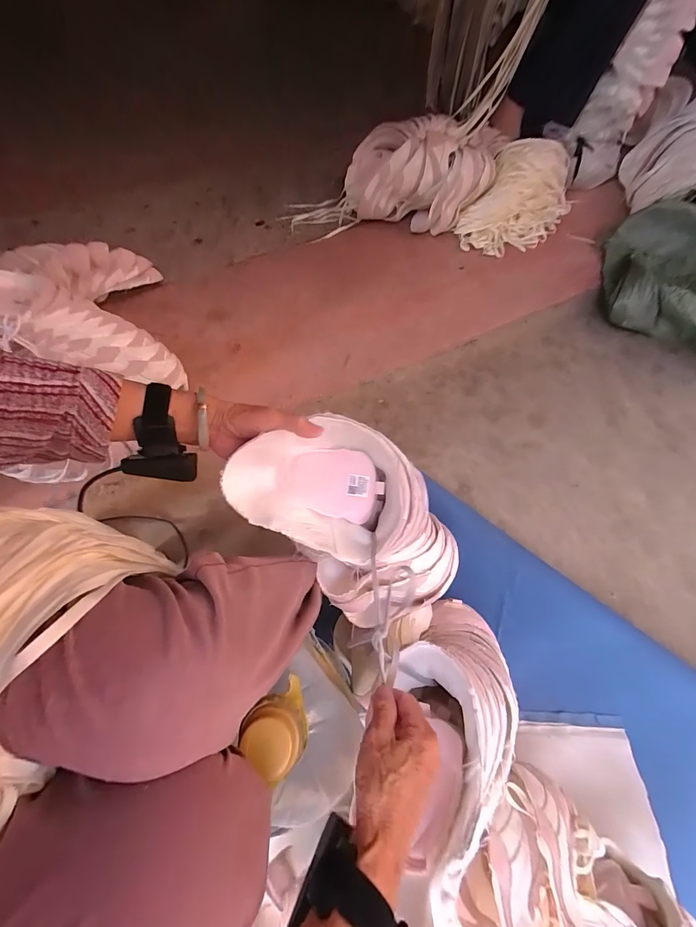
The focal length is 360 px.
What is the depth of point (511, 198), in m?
0.921
